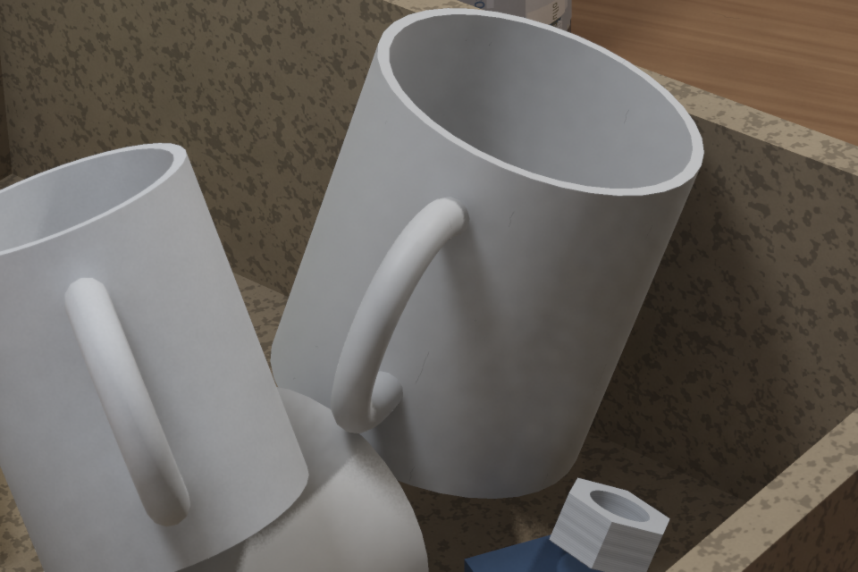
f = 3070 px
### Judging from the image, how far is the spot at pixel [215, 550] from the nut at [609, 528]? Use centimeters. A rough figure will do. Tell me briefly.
Estimated: 11cm.

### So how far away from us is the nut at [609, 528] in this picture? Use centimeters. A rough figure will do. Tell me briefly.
About 76cm.

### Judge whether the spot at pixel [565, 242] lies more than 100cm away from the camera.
Nope

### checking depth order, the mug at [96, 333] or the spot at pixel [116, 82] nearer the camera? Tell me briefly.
It's the mug at [96, 333].

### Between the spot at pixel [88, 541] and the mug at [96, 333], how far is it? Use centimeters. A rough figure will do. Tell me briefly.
Close to 7cm.

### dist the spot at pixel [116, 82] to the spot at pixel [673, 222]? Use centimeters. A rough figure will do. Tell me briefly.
approx 25cm

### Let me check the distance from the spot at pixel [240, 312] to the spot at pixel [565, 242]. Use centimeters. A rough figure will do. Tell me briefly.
Roughly 9cm.

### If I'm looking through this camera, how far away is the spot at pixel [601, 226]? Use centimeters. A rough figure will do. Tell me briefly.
The depth is 75cm.

